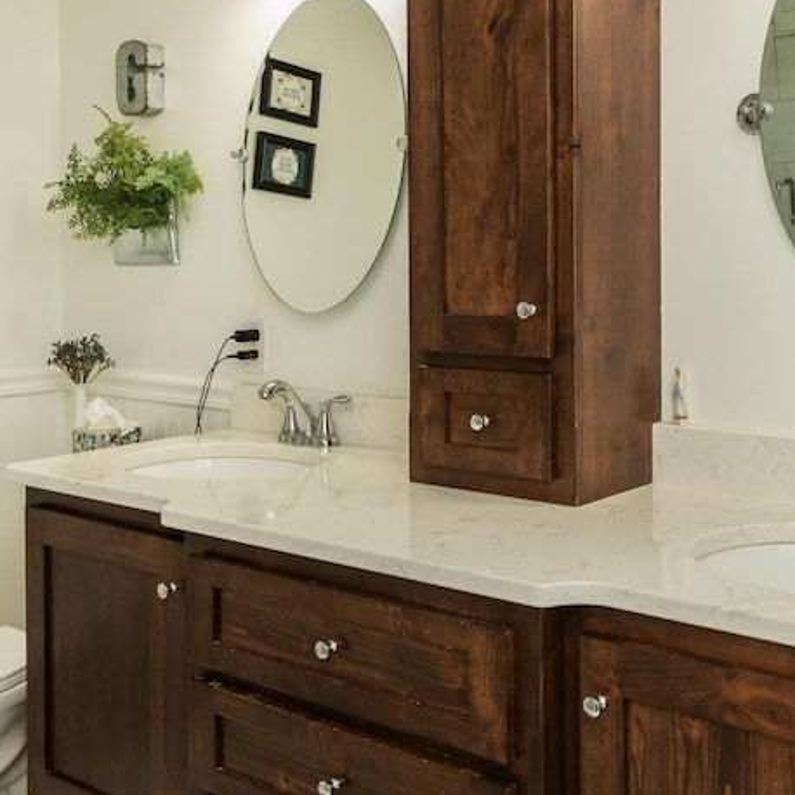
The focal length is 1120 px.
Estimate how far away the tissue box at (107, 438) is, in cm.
277.9
